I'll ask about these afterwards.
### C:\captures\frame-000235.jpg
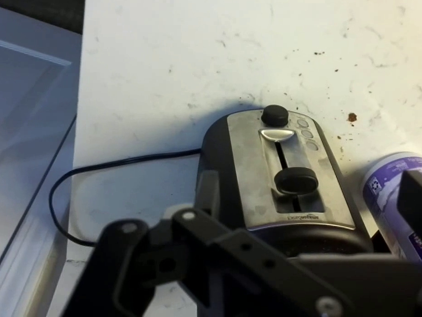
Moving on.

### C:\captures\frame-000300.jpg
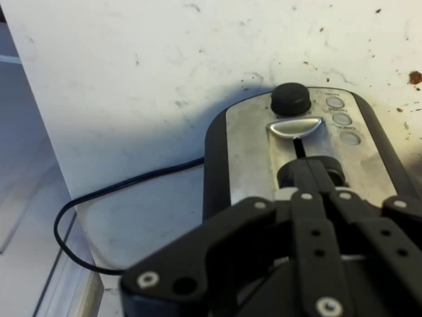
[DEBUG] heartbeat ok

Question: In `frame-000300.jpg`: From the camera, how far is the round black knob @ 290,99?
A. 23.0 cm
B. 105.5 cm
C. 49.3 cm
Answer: A

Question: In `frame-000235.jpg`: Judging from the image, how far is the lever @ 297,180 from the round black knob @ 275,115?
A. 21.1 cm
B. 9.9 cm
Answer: B

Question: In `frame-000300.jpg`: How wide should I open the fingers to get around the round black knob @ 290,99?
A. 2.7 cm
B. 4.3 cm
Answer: A

